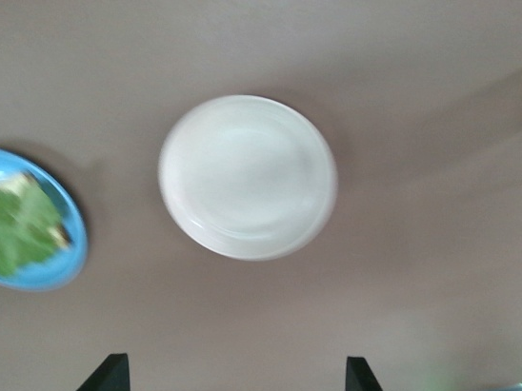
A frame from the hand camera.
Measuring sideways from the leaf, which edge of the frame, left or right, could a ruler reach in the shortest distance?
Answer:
left
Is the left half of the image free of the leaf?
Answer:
no
